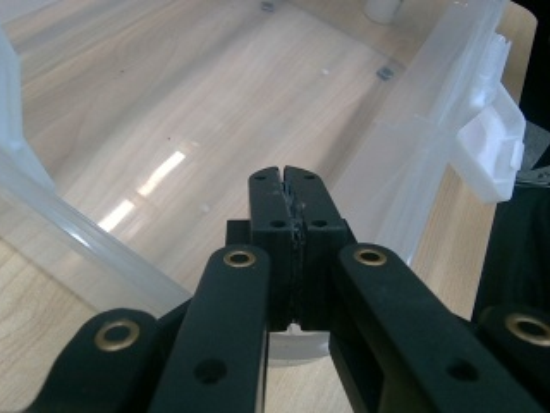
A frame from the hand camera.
Q1. Camera-to-latch near x=490, y=143 range?
Options: 19.1 cm | 7.4 cm | 11.9 cm
A1. 19.1 cm

Q2. how far away is the spot at pixel x=533, y=272 from the spot at pixel x=514, y=105
Options: 5.1 cm | 3.4 cm | 11.2 cm | 7.5 cm
A2. 11.2 cm

Q3. Who is nearer to the camera, the spot at pixel x=514, y=105 or the spot at pixel x=488, y=80?
Options: the spot at pixel x=514, y=105 | the spot at pixel x=488, y=80
A3. the spot at pixel x=488, y=80

